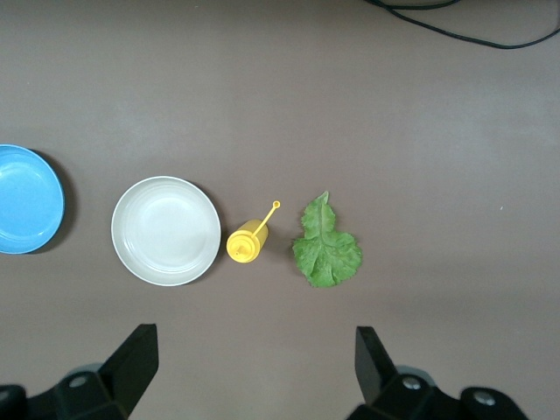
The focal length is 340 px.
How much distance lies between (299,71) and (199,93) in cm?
18.1

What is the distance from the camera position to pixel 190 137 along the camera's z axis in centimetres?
60.6

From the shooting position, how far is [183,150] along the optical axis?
0.61 m

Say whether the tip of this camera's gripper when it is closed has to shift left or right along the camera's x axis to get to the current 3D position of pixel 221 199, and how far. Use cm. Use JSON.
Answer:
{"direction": "left", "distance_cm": 9.9}

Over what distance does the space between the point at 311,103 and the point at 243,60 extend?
139 mm

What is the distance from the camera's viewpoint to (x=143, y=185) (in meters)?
0.60

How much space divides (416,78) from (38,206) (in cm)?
71.8

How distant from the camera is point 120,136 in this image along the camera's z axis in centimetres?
61.1

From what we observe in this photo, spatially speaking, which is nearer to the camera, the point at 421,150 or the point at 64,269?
the point at 421,150

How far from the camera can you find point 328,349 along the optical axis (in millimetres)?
636

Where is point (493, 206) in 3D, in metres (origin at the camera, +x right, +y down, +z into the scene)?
(0.376, -0.008, 0.597)

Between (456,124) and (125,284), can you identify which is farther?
(125,284)

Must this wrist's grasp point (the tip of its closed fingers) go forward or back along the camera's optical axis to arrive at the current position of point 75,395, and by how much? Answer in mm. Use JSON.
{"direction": "back", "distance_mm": 65}

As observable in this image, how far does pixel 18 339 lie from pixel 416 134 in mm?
847

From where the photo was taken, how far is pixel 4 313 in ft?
2.15

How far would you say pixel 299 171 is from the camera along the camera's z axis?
1.984 feet

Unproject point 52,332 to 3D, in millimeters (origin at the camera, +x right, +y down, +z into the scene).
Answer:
(-449, 236, 654)

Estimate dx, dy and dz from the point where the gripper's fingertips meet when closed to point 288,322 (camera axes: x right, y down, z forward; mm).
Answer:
(22, 149, 471)

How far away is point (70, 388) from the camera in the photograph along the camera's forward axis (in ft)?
0.34

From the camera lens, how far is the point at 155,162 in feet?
2.01

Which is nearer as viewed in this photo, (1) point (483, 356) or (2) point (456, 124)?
(2) point (456, 124)

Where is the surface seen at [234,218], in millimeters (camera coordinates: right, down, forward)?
(-86, 13, 618)

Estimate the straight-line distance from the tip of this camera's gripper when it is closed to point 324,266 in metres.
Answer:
0.45

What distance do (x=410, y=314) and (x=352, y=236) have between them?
0.615 ft

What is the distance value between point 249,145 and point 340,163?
0.17 metres
